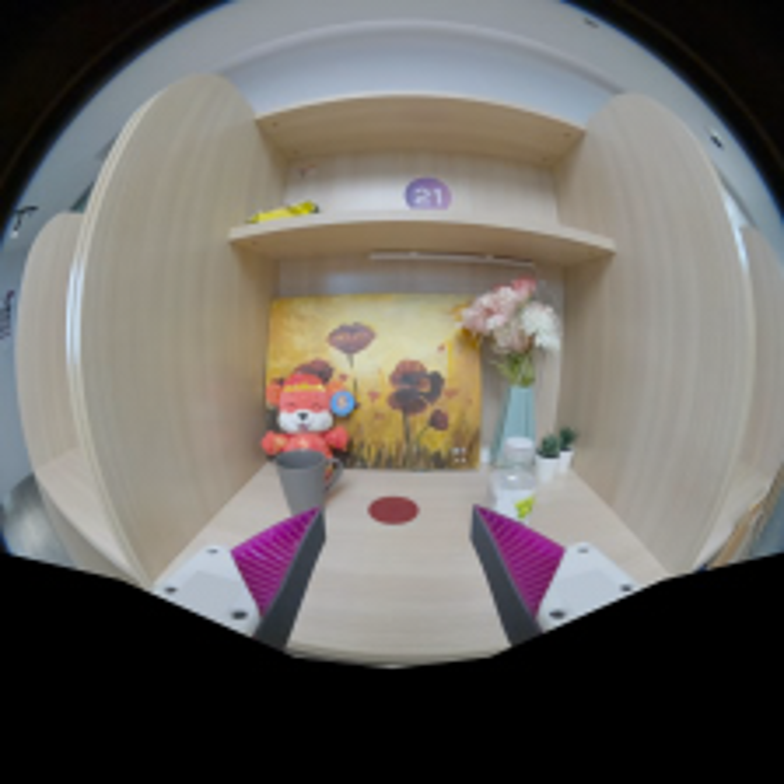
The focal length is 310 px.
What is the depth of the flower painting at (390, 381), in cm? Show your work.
Actual size ≈ 48.8 cm
Opposite edges: (267, 381), (477, 381)
Size in the image = 477 − 267 = 210 px
Depth = focal length × actual size ÷ size in the image = 310 × 48.8 ÷ 210 = 72.0 cm
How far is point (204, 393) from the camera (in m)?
0.46
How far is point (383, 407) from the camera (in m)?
0.68
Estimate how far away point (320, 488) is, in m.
0.48
